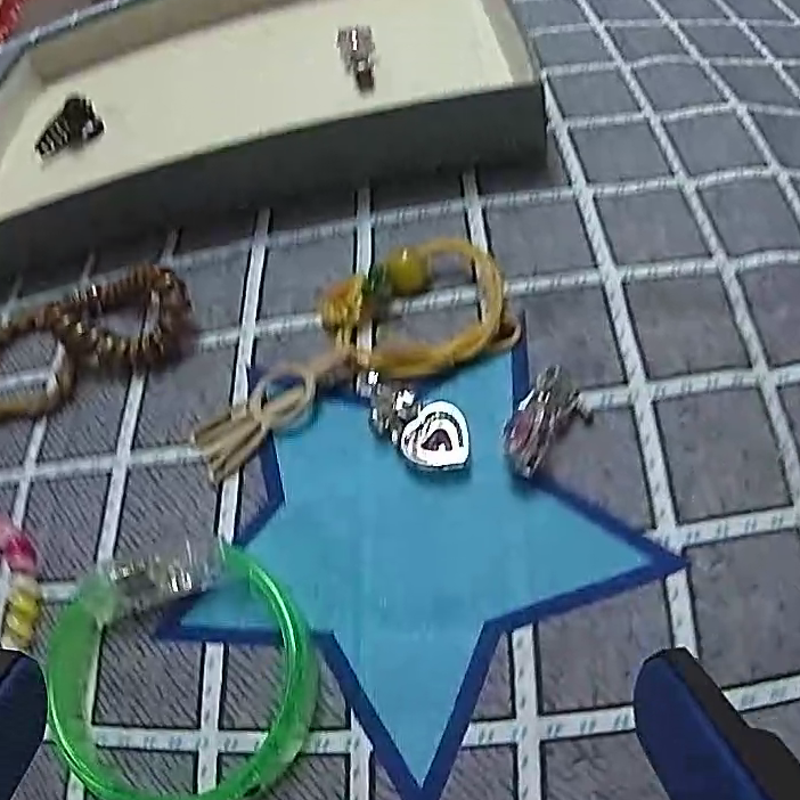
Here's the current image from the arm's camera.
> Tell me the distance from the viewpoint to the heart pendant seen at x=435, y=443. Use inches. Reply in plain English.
The heart pendant seen at x=435, y=443 lies at roughly 7.3 in from the camera.
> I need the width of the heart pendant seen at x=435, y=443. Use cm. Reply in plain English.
The span of the heart pendant seen at x=435, y=443 from edge to edge is 1.9 cm.
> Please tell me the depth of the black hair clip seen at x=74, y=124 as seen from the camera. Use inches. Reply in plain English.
The camera sees the black hair clip seen at x=74, y=124 at a depth of 12.5 in.
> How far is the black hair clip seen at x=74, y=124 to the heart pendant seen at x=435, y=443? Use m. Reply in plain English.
Straight-line distance, the black hair clip seen at x=74, y=124 to the heart pendant seen at x=435, y=443: 0.268 m.
